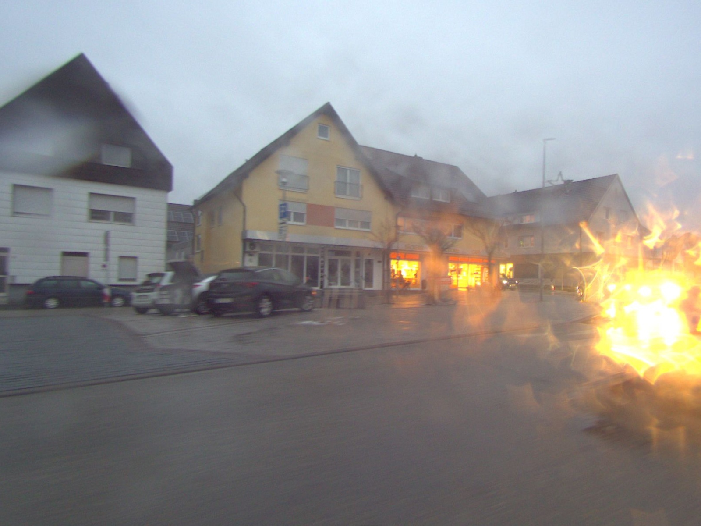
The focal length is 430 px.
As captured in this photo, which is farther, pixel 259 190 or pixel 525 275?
pixel 525 275

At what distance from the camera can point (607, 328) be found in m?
10.1

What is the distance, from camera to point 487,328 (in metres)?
9.93

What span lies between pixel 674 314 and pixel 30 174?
2701 cm

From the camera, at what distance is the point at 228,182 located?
26262mm

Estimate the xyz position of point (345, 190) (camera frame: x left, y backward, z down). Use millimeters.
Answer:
(384, -30709, -4899)

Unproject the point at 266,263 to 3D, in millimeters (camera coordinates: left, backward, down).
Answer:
(5433, -28360, 59)

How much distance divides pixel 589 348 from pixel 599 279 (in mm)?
25244

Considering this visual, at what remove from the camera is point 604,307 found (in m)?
15.9

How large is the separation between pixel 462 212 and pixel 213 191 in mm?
19898

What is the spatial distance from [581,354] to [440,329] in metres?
3.02

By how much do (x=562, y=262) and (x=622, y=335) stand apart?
130ft

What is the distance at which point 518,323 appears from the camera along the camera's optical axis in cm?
1100

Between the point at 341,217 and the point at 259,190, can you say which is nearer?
the point at 259,190

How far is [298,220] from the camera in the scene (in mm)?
28768

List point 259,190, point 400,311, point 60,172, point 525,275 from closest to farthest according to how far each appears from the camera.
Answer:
point 400,311 → point 60,172 → point 259,190 → point 525,275

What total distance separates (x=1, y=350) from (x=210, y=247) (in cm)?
2704

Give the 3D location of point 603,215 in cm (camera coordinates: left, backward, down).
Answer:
(-2774, -4599, -496)

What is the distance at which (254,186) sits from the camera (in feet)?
89.2

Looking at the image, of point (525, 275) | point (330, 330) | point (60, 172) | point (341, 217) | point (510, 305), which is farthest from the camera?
point (525, 275)

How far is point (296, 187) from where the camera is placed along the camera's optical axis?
93.9 feet

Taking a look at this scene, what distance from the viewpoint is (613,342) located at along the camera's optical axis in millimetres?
8368

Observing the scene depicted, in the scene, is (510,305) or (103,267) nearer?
(510,305)
